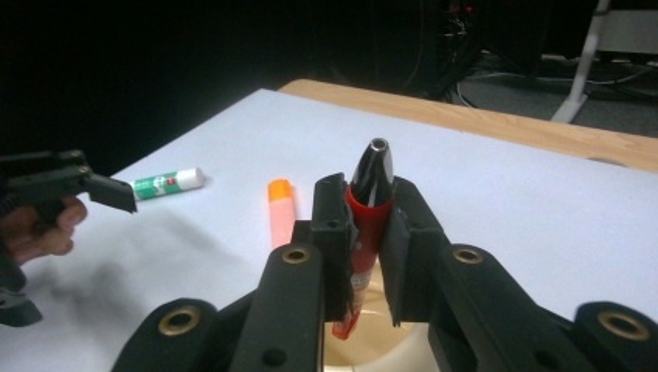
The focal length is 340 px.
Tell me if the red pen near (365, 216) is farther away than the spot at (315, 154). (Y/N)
N
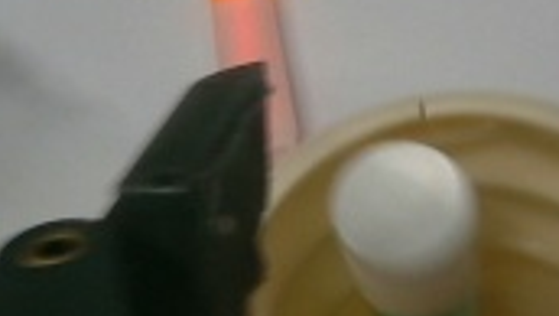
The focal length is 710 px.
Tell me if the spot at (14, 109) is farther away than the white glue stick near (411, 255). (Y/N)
Y
